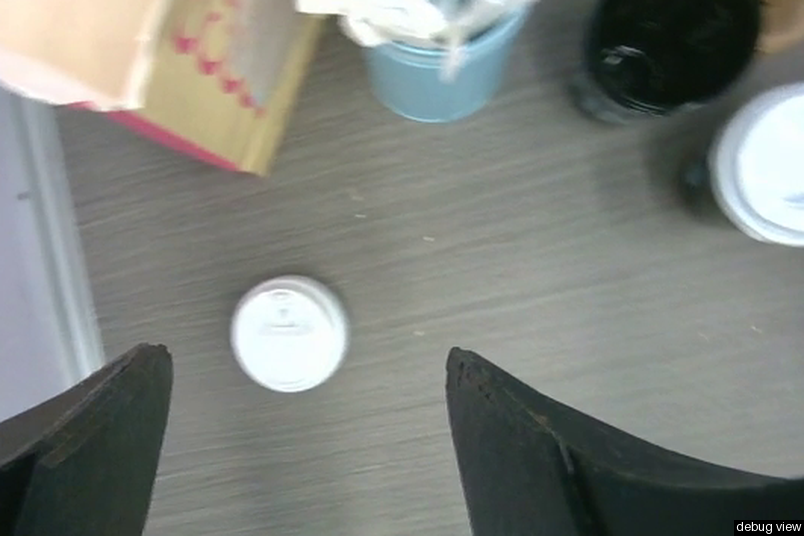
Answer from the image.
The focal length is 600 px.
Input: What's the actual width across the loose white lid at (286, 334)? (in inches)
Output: Approximately 3.6 inches
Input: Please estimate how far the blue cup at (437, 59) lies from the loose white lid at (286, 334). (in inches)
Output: Approximately 9.0 inches
